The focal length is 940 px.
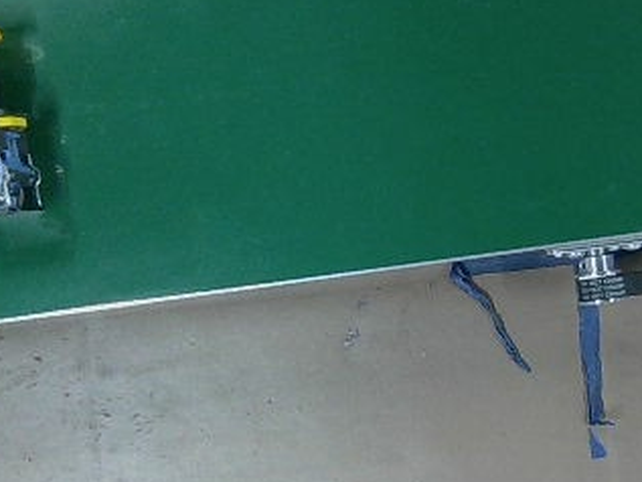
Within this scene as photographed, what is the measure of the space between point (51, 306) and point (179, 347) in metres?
0.08

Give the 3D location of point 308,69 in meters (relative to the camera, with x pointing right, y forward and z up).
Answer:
(-0.004, 0.407, 0.071)

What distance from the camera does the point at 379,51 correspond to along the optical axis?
0.40m

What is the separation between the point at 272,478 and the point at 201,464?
3.7 cm

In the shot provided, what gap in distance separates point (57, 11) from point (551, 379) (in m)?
0.28

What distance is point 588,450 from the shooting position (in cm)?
44.6

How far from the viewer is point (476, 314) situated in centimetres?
45.9

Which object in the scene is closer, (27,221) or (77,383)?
(27,221)

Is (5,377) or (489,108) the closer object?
(489,108)

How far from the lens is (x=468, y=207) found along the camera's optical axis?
1.283ft

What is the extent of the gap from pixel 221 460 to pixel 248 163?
16.0cm

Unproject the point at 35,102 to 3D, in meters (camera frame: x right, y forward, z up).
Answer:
(-0.121, 0.428, 0.058)

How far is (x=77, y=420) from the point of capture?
1.607ft

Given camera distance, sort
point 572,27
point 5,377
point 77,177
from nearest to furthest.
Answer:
1. point 572,27
2. point 77,177
3. point 5,377

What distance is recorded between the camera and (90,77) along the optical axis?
424 millimetres

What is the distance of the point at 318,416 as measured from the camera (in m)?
0.47

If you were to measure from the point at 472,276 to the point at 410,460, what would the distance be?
0.10m

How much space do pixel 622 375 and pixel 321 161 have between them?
18.2cm

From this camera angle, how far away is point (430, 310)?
0.46m

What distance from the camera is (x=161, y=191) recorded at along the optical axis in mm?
415

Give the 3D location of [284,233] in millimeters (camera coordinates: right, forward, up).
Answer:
(-15, 405, 3)

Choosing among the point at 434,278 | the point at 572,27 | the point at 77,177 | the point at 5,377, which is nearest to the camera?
the point at 572,27

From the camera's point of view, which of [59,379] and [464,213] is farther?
[59,379]
